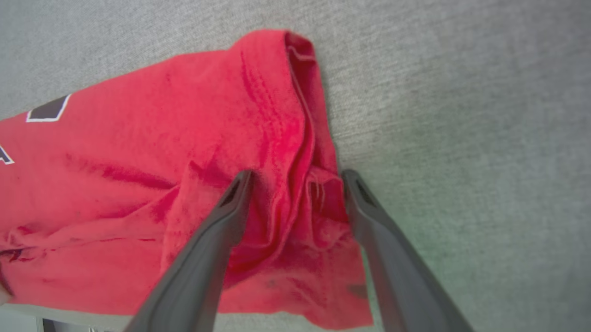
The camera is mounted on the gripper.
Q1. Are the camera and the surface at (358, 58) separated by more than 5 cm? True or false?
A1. true

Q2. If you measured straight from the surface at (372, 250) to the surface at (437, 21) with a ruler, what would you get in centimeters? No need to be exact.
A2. 9 cm

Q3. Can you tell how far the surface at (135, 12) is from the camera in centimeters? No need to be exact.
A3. 12 cm

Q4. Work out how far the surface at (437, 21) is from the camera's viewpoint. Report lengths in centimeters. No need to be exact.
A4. 8 cm

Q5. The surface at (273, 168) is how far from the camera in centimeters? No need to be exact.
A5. 10 cm

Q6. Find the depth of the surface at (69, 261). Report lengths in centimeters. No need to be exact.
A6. 14 cm

